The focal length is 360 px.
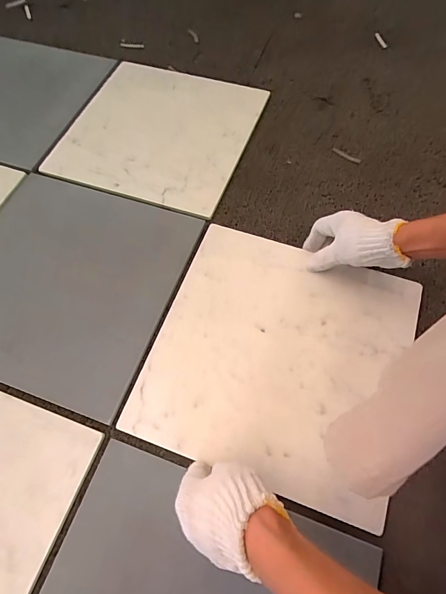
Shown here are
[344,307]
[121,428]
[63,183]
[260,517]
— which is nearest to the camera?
[260,517]

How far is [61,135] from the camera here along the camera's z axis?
632 mm

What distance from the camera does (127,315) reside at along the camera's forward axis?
0.490 meters

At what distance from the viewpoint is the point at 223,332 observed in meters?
0.460

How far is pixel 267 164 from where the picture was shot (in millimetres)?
605

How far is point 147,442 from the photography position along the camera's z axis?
1.334 ft

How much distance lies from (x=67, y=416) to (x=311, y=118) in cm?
61.5

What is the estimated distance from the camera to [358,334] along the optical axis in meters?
0.456

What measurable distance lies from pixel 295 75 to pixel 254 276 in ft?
1.500

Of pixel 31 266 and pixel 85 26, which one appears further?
pixel 85 26

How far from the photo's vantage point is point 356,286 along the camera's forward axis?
48.7 centimetres

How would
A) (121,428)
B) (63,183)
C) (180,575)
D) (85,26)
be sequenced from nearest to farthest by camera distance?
(180,575), (121,428), (63,183), (85,26)

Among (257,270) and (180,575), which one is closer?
(180,575)

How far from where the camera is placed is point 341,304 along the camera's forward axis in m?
0.473

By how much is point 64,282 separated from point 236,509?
36.7 centimetres

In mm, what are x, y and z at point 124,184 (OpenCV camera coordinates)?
(-158, -181, 575)

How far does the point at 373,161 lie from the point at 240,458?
1.656 feet

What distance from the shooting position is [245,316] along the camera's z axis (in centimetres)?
46.8

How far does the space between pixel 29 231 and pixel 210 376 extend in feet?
1.091

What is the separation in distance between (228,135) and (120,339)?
15.47 inches

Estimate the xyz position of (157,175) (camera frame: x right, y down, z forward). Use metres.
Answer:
(-0.106, -0.198, 0.581)

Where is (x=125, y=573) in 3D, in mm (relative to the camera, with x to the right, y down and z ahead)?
(-93, 266, 344)

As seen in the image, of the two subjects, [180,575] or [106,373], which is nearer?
[180,575]
